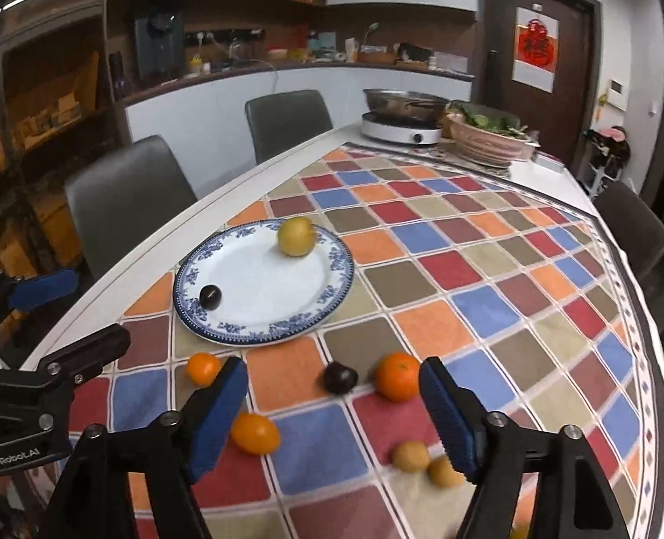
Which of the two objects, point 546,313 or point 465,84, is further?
point 465,84

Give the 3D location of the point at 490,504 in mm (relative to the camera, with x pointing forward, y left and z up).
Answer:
(39, -34, -50)

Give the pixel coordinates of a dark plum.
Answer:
(211, 296)

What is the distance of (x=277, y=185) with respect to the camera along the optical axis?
0.538 metres

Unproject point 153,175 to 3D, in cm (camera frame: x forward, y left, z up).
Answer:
(70.2, 52.4, 28.4)

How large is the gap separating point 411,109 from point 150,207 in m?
0.776

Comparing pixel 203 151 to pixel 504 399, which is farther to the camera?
pixel 203 151

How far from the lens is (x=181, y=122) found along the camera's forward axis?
0.845 meters

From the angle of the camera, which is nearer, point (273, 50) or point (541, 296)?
point (541, 296)

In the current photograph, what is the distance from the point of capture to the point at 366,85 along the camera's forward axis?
1674 mm

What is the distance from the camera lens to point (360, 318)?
0.290 m

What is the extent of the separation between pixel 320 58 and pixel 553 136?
6.204ft

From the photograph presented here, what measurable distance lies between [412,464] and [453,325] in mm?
156

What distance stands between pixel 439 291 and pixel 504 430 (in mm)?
267

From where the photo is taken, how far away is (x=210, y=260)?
13.99 inches

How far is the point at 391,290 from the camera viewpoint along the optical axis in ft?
1.049

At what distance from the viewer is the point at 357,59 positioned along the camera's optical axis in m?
1.668

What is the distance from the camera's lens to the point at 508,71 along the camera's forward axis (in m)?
1.478

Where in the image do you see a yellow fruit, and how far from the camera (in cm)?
(296,236), 33.8 cm

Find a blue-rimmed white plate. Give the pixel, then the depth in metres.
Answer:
[254,292], 0.316 metres
